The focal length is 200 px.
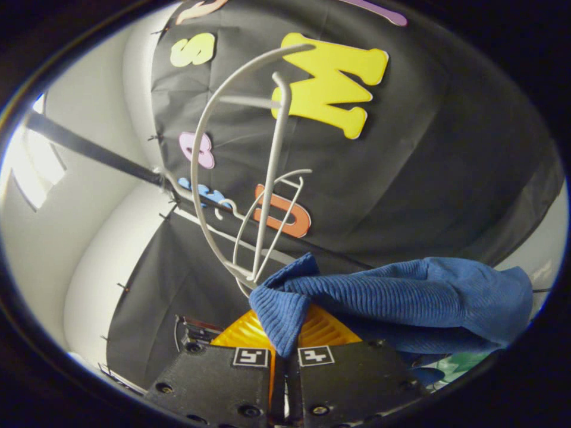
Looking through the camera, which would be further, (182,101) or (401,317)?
(182,101)

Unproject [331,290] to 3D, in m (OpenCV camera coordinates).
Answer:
(0.029, 0.055, 0.110)

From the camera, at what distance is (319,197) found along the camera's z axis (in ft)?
2.235

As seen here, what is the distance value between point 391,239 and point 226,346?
0.753 metres

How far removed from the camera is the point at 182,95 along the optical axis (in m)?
0.577

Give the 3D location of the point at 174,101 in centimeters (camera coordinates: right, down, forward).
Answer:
(-49.6, -58.2, 61.0)

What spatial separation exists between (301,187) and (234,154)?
0.304 metres

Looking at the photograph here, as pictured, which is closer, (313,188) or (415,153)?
(415,153)

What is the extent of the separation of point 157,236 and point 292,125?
130.9 centimetres

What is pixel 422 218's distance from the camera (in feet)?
1.841

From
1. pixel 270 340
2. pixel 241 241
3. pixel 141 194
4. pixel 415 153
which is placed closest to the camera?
pixel 270 340

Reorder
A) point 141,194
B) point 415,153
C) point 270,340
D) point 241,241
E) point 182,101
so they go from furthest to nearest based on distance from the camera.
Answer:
point 141,194 → point 241,241 → point 182,101 → point 415,153 → point 270,340

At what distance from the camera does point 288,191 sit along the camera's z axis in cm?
71.5

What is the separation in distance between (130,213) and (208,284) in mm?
1201

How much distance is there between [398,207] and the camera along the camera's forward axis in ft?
1.894

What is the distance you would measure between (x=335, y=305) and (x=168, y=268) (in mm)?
1364

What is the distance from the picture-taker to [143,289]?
0.966 metres

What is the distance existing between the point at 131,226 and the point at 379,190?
1917 millimetres

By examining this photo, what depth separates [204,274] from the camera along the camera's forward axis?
1.152 m

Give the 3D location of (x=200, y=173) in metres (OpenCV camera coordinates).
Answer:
(-0.415, -0.229, 0.859)

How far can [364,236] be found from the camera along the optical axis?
711mm

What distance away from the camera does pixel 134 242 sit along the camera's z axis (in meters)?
1.253

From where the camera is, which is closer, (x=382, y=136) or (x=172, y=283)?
(x=382, y=136)
